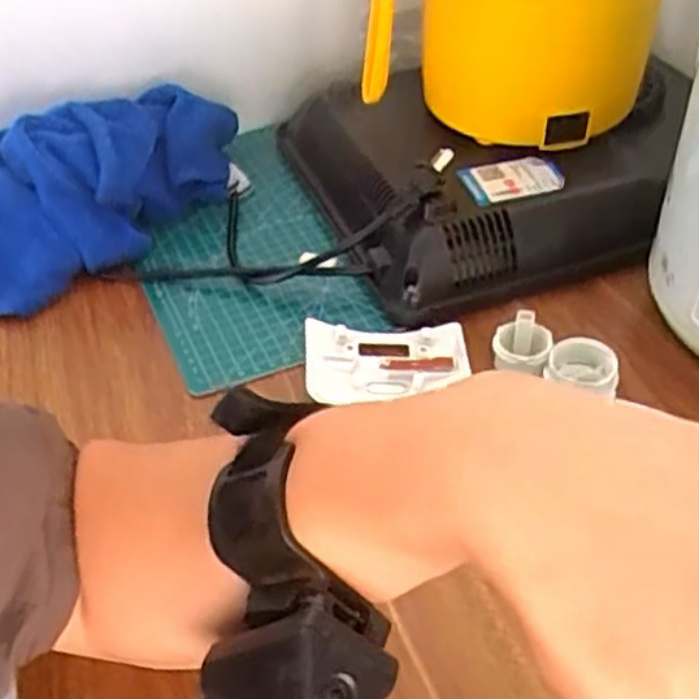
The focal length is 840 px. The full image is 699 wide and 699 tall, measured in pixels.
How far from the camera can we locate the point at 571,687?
0.18m

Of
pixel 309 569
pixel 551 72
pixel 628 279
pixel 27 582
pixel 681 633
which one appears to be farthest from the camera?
pixel 551 72

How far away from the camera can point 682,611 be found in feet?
0.54

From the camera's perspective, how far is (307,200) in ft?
2.21

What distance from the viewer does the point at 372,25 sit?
0.66 metres

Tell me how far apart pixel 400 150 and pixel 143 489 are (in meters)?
0.35

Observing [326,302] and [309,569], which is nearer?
[309,569]

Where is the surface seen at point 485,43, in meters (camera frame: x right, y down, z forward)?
(0.101, -0.227, 0.634)

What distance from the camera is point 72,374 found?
0.54 meters

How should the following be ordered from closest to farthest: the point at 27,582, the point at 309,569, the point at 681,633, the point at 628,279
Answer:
the point at 681,633 → the point at 309,569 → the point at 27,582 → the point at 628,279

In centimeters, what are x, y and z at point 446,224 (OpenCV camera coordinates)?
(6.3, -8.2, 55.3)

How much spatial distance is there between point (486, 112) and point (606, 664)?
0.62m

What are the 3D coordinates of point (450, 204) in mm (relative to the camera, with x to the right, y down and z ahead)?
(65, -94, 549)

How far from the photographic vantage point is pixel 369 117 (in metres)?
0.64

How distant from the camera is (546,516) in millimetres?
184

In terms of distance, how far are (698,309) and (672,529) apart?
1.066 feet

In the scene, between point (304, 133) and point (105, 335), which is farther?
point (304, 133)

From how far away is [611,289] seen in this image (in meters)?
0.57

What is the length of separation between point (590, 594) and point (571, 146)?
462 millimetres

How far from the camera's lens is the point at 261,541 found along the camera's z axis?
0.25m

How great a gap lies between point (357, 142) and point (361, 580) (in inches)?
17.55

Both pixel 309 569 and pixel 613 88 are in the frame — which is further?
pixel 613 88

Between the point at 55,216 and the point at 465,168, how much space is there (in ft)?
0.96
